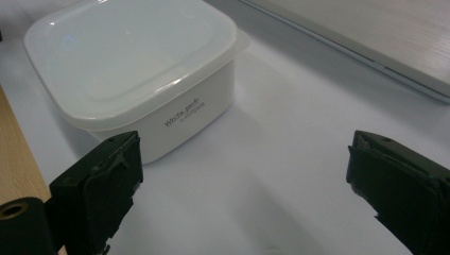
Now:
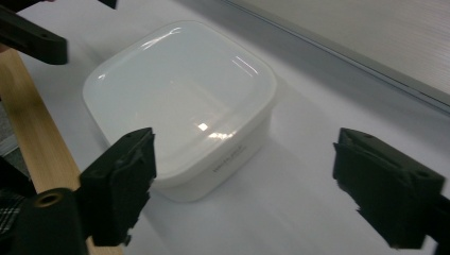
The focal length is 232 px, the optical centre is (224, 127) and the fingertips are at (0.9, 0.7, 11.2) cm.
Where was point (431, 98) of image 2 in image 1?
[397, 73]
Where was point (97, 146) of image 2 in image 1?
[47, 111]
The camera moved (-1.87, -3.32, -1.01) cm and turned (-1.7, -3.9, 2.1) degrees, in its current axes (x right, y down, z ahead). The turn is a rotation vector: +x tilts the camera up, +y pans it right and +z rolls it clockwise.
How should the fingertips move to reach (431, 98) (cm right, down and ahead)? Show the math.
Same point in image 1: (397, 73)
Lens distortion: small
With the camera's turn undone = (397, 73) rotated by (1.7, 3.9, -2.1) degrees = (422, 55)
Shift in y = 55 - 98 = -43 px
Pixels from centre = 55 - 127 = -72 px
Depth = (focal length · move down - pixels from centre · move ahead) / shift = (232 · (-3.32) - (-72) · (-1.01)) / (-43) = (-770.24 - 72.72) / (-43) = -842.96 / (-43) = 19.6 cm
Right of the camera ≈ 17.7 cm
Down from the camera ≈ -2.5 cm
Offset = (right, down, depth) - fingertips = (17.7, -2.5, 19.6) - (0.9, 0.7, 11.2) = (16.8, -3.2, 8.4) cm
If I closed now, would that point be between the fingertips? no
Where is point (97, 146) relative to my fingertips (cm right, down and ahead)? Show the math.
Same point in image 1: (47, 111)
Lens distortion: small
With the camera's turn undone = (47, 111) rotated by (1.7, 3.9, -2.1) degrees = (70, 111)
Shift in y = 111 - 146 = -35 px
Pixels from centre = 111 - 127 = -16 px
Depth = (focal length · move down - pixels from centre · move ahead) / shift = (232 · (-3.32) - (-16) · (-1.01)) / (-35) = (-770.24 - 16.16) / (-35) = -786.4 / (-35) = 22.5 cm
Right of the camera ≈ -12.5 cm
Down from the camera ≈ 1.8 cm
Offset = (right, down, depth) - fingertips = (-12.5, 1.8, 22.5) - (0.9, 0.7, 11.2) = (-13.4, 1.1, 11.3) cm
If I closed now, would that point be between the fingertips? no
